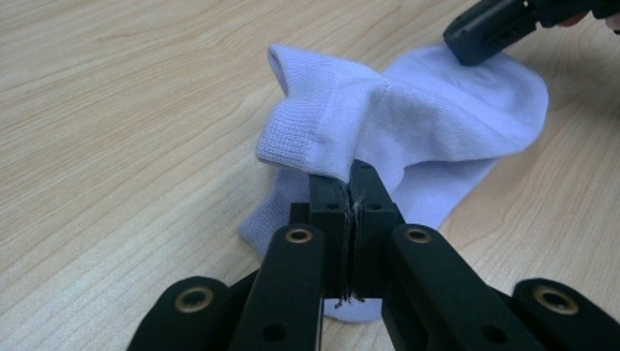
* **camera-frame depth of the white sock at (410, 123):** 4.6 inches
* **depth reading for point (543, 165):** 6.9 inches
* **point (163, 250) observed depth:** 5.2 inches
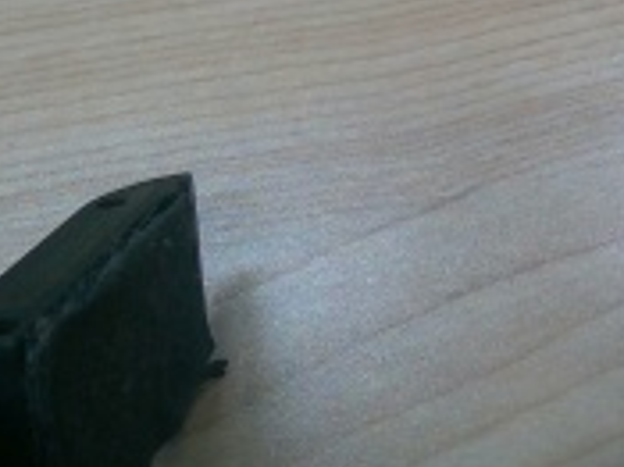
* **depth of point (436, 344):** 4.0 inches
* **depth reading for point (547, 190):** 4.2 inches
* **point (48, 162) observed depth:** 4.8 inches
